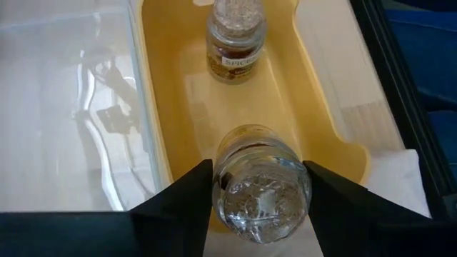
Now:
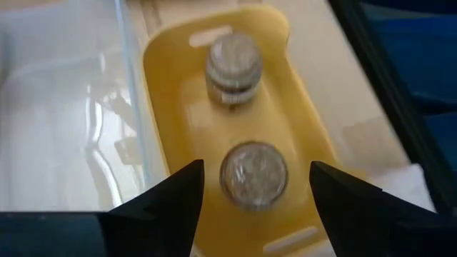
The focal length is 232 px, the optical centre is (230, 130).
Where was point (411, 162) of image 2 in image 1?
[406, 148]
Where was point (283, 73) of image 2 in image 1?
[288, 44]
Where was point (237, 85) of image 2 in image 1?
[239, 45]
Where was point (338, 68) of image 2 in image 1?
[344, 47]
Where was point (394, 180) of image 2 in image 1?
[390, 161]
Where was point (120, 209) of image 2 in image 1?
on the gripper
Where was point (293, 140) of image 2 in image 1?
[291, 115]
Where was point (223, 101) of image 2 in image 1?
[223, 64]
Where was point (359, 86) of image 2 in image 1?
[364, 68]
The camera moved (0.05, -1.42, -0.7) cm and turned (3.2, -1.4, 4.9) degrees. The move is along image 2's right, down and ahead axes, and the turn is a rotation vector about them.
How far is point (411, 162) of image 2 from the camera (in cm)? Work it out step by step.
Match in image 1: (406, 148)
Lens distortion: small
Without the rotation = (406, 148) rotated by (-3.2, 1.4, -4.9) degrees = (417, 146)
Shift in y = 146 - 162 = -16 px
Pixels from centre = 146 - 130 = 16 px
Depth = (focal length * move down - pixels from centre * move ahead) / shift = (232 * (-1.42) - 16 * (-0.7)) / (-16) = (-329.44 - (-11.2)) / (-16) = -318.24 / (-16) = 19.9 cm
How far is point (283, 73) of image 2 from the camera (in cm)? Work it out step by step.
Match in image 1: (288, 44)
Lens distortion: small
Without the rotation = (288, 44) rotated by (-3.2, 1.4, -4.9) degrees = (286, 53)
Shift in y = 53 - 73 = -20 px
Pixels from centre = 53 - 130 = -77 px
Depth = (focal length * move down - pixels from centre * move ahead) / shift = (232 * (-1.42) - (-77) * (-0.7)) / (-20) = (-329.44 - 53.9) / (-20) = -383.34 / (-20) = 19.2 cm
